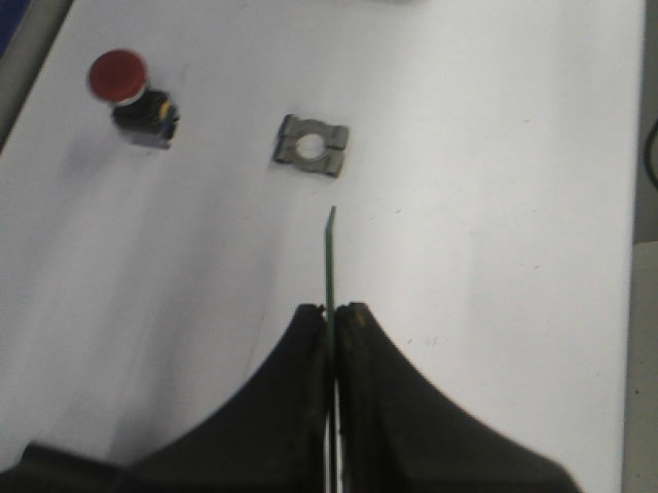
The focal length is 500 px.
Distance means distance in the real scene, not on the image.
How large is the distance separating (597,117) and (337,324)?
1.171 feet

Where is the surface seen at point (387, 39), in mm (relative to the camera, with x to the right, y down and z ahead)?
(48, -153, 420)

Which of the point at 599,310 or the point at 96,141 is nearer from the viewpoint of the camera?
the point at 599,310

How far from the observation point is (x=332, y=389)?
110 millimetres

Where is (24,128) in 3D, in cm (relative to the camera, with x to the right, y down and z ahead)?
(-24.5, -7.6, 40.7)

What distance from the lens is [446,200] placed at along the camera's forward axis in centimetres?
37.4

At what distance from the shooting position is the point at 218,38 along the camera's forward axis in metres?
0.427

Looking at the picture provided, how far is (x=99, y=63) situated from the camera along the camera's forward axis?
0.335m

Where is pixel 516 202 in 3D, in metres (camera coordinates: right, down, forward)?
(0.137, -0.015, 0.371)

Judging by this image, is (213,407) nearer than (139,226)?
Yes

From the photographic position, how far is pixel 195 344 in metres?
0.350

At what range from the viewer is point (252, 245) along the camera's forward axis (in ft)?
1.214

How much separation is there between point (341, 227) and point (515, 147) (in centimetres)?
14.6

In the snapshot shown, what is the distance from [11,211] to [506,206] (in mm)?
371

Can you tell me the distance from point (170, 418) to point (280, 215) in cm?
15.7

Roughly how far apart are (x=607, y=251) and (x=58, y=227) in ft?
1.308

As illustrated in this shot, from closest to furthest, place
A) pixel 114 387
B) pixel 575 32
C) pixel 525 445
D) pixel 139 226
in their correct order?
1. pixel 525 445
2. pixel 114 387
3. pixel 139 226
4. pixel 575 32

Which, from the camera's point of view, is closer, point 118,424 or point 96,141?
point 118,424

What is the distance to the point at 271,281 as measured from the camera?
14.23 inches

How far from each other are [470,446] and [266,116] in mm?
364

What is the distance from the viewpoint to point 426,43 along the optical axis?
16.43 inches

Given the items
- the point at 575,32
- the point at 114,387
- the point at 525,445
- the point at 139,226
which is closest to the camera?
the point at 525,445

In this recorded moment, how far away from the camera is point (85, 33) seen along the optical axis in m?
0.434
